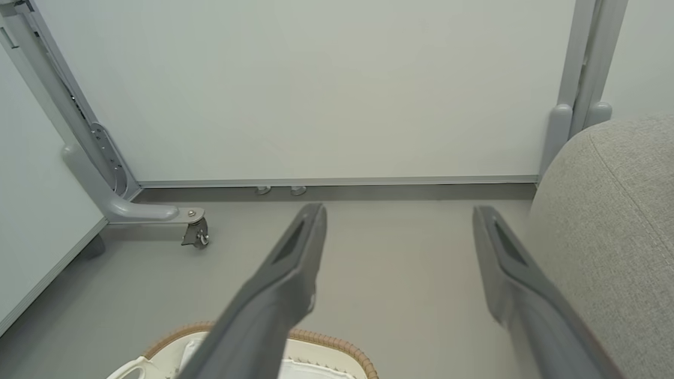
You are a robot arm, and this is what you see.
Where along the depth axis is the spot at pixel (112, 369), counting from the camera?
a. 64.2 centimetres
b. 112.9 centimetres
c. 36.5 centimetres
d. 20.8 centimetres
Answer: a
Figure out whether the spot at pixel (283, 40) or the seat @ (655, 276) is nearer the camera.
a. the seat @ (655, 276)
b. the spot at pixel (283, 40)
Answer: a
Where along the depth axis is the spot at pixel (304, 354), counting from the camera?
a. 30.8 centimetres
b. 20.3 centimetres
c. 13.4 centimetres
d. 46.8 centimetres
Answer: d
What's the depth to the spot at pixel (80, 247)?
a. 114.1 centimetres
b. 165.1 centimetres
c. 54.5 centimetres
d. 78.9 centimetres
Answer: d
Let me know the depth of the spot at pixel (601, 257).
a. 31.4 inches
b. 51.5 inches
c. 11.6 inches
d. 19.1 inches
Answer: c
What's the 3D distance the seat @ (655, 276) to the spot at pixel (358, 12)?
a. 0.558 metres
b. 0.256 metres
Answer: a
